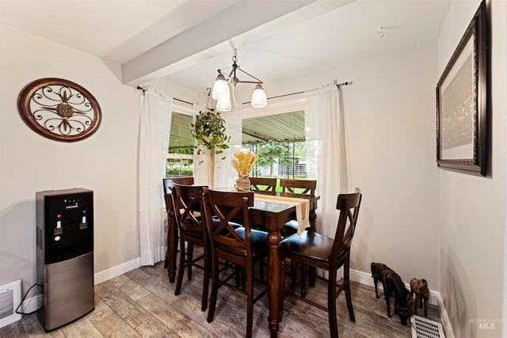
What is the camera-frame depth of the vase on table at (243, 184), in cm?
229.3
